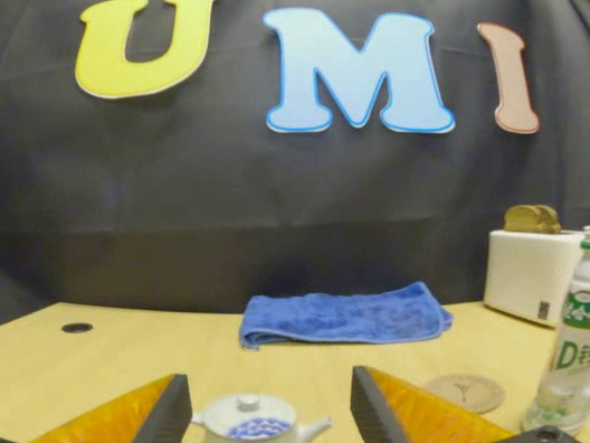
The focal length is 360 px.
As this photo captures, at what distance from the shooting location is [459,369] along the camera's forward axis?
15.21 inches

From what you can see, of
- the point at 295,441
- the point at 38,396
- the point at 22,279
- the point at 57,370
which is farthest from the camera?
the point at 22,279

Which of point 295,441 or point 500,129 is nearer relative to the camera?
point 295,441

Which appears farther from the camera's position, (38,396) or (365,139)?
(365,139)

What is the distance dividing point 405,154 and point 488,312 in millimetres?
396

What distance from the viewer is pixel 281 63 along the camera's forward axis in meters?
0.659

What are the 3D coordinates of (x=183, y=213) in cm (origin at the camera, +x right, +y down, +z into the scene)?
(-21.4, -1.8, 65.8)

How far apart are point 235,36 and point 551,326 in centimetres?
87.7

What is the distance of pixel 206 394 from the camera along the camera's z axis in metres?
0.353

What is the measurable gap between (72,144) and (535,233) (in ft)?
3.024

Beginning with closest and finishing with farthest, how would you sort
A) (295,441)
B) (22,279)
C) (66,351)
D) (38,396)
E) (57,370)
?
(295,441)
(38,396)
(57,370)
(66,351)
(22,279)

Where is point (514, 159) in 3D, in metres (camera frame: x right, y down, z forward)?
(0.509, -0.159, 0.693)

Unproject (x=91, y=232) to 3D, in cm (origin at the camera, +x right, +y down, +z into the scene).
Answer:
(-41.8, 2.6, 64.3)

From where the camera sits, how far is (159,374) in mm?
396

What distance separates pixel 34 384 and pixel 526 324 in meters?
0.756

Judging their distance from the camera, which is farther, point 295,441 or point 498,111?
point 498,111

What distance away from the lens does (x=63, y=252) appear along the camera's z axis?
0.643 metres

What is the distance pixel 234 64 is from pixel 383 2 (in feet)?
1.313

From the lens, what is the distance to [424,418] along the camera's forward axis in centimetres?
9.5

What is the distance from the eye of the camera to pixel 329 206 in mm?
673

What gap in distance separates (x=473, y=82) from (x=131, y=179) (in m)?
0.778

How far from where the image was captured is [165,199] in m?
0.654

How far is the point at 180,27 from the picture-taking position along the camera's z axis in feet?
2.097
